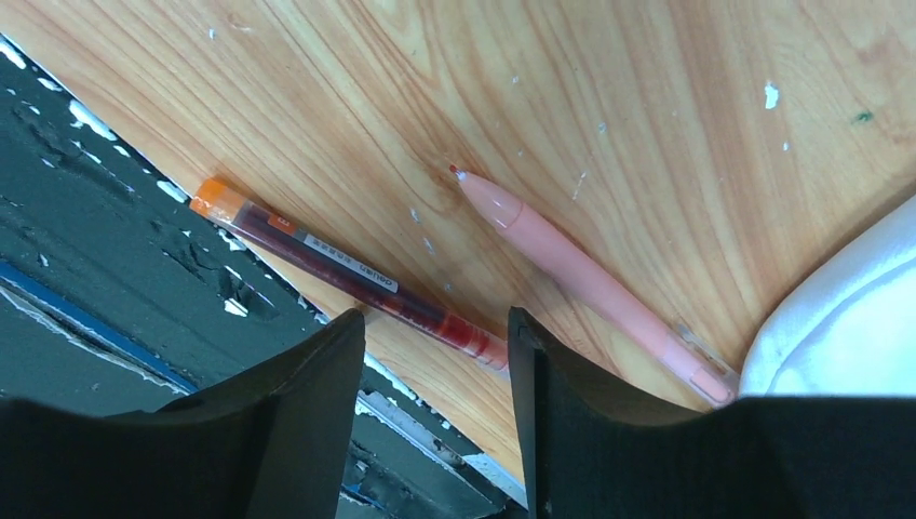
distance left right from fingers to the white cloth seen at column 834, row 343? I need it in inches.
right 4.7 inches
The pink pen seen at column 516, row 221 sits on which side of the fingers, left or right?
right
